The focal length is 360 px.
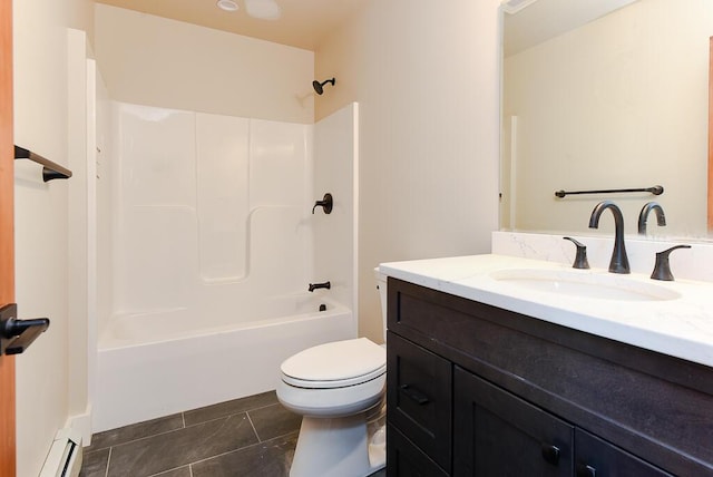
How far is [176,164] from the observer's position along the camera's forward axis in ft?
8.57

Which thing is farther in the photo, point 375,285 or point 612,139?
point 375,285

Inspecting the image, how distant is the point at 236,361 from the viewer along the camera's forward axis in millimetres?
2127

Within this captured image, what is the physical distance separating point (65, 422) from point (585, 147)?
2.39m

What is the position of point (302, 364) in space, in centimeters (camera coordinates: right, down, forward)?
(-22, 51, 147)

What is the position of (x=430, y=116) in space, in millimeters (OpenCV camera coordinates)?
(357, -588, 1748)

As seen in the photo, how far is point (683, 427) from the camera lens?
50 centimetres

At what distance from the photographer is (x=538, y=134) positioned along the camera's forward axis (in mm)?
1336

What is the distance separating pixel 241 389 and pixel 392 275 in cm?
149

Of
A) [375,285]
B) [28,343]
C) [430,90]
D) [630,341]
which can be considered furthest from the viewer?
[375,285]

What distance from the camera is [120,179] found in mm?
2445

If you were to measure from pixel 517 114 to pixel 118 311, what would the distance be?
2.62m

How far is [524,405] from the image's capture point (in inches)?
28.1

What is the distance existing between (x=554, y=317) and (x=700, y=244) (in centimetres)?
59

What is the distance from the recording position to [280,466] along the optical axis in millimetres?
1562

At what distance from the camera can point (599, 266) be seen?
1.10 m

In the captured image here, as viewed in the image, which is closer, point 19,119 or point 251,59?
point 19,119

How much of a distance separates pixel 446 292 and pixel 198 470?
4.51ft

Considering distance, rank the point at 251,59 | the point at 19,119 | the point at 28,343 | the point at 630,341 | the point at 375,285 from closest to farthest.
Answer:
1. the point at 630,341
2. the point at 28,343
3. the point at 19,119
4. the point at 375,285
5. the point at 251,59

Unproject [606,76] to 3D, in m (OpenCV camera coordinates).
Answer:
(0.77, -0.50, 1.12)

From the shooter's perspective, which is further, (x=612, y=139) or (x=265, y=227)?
(x=265, y=227)

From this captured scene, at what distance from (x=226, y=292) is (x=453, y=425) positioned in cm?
227

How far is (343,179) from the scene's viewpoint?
8.39 feet
